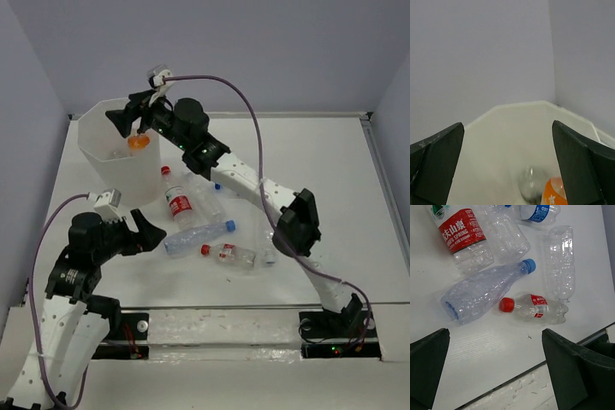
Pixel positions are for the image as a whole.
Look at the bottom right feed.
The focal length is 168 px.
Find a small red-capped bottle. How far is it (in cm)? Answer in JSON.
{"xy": [533, 307], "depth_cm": 34.3}
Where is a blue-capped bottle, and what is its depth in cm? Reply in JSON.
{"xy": [484, 290], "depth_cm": 27.9}
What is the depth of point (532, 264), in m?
0.370
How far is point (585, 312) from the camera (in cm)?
55.9
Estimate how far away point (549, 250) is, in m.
0.454
